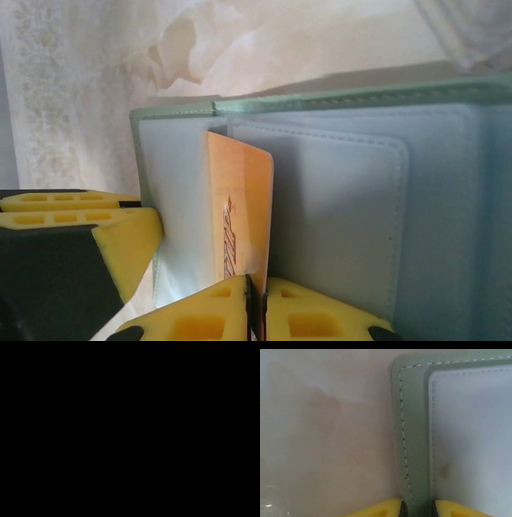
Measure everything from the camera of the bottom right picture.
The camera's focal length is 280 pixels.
1. Does the hand's line of travel pass the flat grey-green folding card holder at column 479, row 452 at a distance of 1.4 centimetres or less?
No
2. Along the gripper's forward direction, how far do the fingertips have left to the flat grey-green folding card holder at column 479, row 452? Say it as you would aloud.
One centimetre
